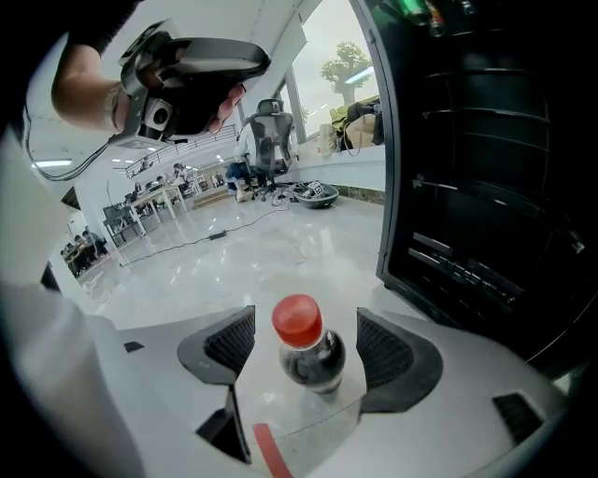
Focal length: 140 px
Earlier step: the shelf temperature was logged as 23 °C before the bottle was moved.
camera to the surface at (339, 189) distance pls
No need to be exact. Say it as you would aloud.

one hundred twenty-nine centimetres

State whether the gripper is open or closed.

The gripper is open, with its jaws apart on either side of the bottle.

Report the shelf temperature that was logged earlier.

23 °C

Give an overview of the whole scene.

A gripper is positioned around a bottle with a red cap and dark contents in a bright indoor space with a shiny pale floor. A tall black cabinet or fridge-like unit with shelves stands on the right, and a hand holding a dark device is at the upper left. Desks, an office chair and a window with a tree outside are visible in the background.

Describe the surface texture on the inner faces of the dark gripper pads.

Ridged, with fine raised lines

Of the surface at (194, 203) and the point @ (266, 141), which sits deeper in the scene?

the surface at (194, 203)

